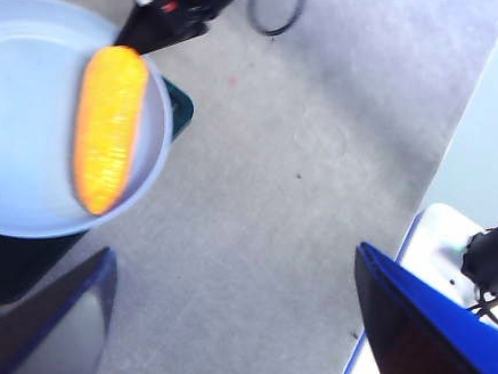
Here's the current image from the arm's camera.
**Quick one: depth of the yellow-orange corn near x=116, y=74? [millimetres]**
412 mm

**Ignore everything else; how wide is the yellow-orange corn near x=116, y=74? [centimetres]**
4.7 cm

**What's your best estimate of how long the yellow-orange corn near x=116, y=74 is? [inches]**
5.3 in

